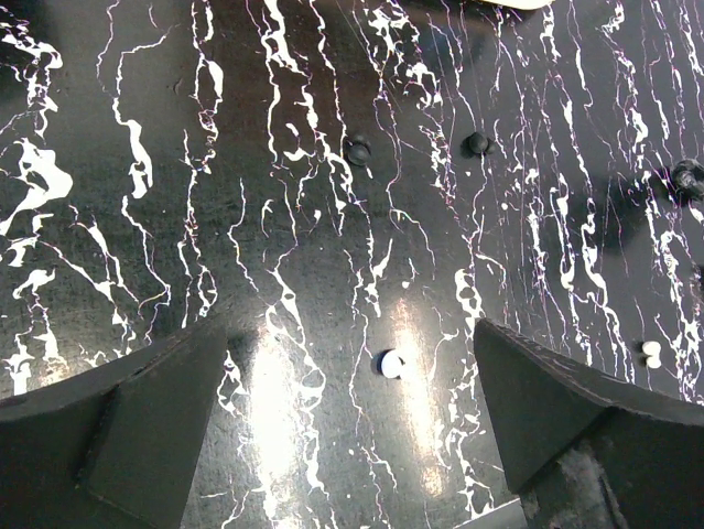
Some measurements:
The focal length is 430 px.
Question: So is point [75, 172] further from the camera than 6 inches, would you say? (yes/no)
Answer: yes

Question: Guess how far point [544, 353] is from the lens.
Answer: about 4.1 inches

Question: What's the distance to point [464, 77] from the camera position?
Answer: about 16.1 inches

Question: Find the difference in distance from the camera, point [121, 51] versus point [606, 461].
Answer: about 8.4 inches

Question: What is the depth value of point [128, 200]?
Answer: about 10.8 inches

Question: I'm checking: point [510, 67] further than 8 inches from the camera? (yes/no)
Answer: yes

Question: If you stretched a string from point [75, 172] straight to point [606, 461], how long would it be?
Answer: about 11.8 inches

